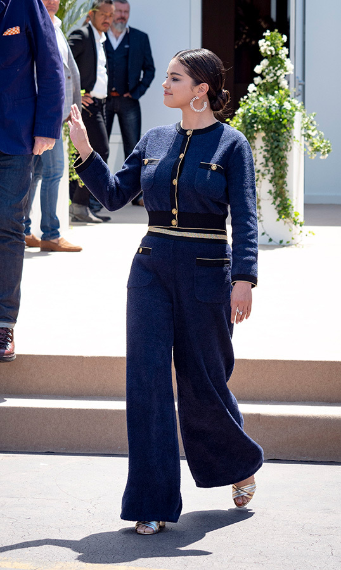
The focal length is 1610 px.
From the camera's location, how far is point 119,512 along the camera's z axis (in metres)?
5.35

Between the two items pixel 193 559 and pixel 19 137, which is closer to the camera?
pixel 193 559

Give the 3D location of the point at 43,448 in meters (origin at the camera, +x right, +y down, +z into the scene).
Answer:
(-0.52, 0.67, 6.63)

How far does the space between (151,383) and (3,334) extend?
6.43 feet

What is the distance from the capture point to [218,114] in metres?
5.44

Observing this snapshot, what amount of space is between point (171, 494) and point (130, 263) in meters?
6.39

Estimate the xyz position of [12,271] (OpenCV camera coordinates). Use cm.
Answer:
(-68, -6, 699)

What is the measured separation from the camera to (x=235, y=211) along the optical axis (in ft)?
16.6

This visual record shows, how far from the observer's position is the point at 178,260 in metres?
5.11

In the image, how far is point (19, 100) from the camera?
22.8 feet

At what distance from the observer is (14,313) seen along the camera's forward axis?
7039mm

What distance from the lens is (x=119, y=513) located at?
5.33 metres

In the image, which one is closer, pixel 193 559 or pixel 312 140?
pixel 193 559

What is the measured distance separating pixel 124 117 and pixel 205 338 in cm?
1250

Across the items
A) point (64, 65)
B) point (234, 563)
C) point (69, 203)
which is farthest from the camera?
point (69, 203)

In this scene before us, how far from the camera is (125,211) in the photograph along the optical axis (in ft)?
58.5

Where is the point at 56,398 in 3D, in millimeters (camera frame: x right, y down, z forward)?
(-495, 489, 6953)

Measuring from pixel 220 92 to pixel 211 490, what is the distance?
1.48 meters

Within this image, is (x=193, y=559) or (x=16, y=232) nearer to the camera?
(x=193, y=559)

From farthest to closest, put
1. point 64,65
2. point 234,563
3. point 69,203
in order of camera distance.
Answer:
1. point 69,203
2. point 64,65
3. point 234,563

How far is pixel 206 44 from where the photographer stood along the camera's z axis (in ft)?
70.2

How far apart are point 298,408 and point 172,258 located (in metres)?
1.68

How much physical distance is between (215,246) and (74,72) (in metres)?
6.45
